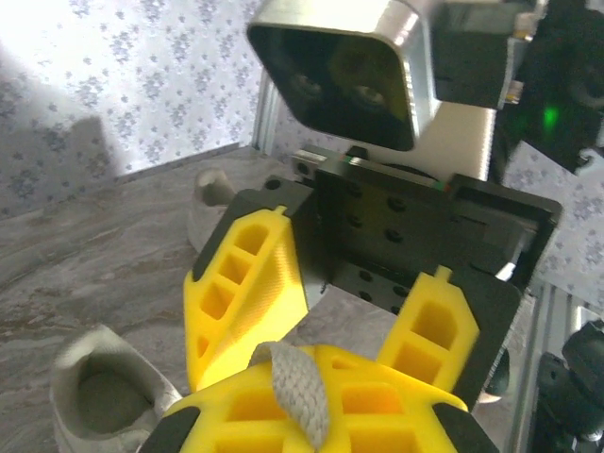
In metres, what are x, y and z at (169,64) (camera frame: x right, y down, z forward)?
(-0.250, -0.296, 0.670)

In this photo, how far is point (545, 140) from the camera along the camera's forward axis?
6.94 inches

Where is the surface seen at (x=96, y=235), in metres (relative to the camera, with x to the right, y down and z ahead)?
(-0.316, 0.013, 0.554)

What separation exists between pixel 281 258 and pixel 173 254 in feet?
1.544

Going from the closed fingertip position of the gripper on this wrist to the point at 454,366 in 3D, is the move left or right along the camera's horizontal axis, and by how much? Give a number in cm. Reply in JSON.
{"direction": "right", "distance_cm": 3.6}

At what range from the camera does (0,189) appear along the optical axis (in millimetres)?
538

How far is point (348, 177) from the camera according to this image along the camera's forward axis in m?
0.129

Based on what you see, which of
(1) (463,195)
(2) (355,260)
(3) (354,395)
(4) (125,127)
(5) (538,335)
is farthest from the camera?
(4) (125,127)

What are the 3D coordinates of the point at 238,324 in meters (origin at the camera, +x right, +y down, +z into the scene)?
(-0.022, 0.031, 0.118)

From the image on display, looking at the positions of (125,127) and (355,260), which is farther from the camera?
(125,127)

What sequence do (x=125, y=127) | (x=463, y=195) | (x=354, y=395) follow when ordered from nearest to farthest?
(x=354, y=395) → (x=463, y=195) → (x=125, y=127)

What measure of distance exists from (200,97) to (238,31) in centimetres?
15.8

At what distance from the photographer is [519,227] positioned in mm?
105

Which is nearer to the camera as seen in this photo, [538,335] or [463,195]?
[463,195]

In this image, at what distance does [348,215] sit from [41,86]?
0.579 meters

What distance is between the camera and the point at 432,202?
4.56 inches

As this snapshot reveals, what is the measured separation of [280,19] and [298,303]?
0.342ft

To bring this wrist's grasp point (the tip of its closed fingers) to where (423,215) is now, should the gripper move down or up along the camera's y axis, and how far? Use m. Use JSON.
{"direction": "up", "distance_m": 0.039}

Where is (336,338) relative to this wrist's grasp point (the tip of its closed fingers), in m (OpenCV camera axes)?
(0.039, 0.114, 0.402)

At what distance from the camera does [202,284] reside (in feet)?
0.404

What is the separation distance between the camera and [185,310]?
122 millimetres

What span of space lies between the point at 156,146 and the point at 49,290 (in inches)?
14.38

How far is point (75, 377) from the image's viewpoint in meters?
0.289

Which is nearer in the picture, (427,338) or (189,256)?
(427,338)

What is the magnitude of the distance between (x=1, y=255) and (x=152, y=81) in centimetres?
36.7

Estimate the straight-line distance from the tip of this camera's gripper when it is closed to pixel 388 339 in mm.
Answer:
22

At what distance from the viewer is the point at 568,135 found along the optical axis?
167 millimetres
